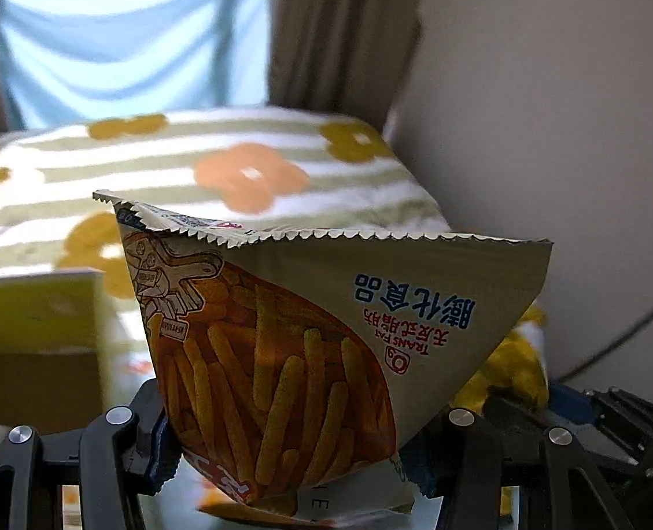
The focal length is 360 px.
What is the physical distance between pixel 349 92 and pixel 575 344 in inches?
42.71

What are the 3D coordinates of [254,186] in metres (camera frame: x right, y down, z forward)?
(-0.162, -0.178, 0.786)

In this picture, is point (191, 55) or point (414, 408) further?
point (191, 55)

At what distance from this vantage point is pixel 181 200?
2.331 ft

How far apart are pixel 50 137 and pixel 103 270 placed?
0.55 m

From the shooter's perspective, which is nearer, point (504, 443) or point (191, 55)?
point (504, 443)

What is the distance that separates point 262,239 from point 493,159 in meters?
0.94

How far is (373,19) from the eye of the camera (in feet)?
3.25

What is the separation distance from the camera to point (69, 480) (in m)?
0.06

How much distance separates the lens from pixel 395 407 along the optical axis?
71mm

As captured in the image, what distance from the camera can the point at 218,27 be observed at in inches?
37.43

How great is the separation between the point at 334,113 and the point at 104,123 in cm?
74.7

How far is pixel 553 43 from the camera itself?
1.874 feet

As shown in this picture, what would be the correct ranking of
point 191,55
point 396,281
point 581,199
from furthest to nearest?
point 191,55
point 581,199
point 396,281

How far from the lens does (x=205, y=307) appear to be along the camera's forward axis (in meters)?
0.07

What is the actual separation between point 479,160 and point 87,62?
1248mm

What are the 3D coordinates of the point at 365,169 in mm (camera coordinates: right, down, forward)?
(107, -252, 920)

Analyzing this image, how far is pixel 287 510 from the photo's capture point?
86 mm

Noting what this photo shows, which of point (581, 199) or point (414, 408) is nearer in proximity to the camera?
point (414, 408)

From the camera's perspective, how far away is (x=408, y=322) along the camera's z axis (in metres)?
0.07

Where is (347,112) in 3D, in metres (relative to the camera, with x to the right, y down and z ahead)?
(0.089, -0.570, 1.249)

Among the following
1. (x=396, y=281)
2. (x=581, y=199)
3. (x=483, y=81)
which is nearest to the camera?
(x=396, y=281)

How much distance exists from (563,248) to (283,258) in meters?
0.82
